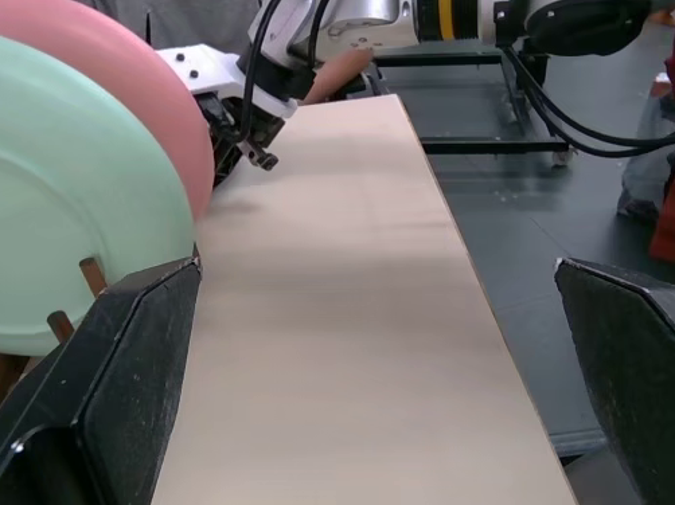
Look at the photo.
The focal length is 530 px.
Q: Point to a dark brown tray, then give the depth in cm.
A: I can't spot any dark brown tray.
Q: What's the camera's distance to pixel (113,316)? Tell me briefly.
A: Somewhere near 7.2 centimetres.
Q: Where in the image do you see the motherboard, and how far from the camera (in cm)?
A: I can't spot any motherboard.
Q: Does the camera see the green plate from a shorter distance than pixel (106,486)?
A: no
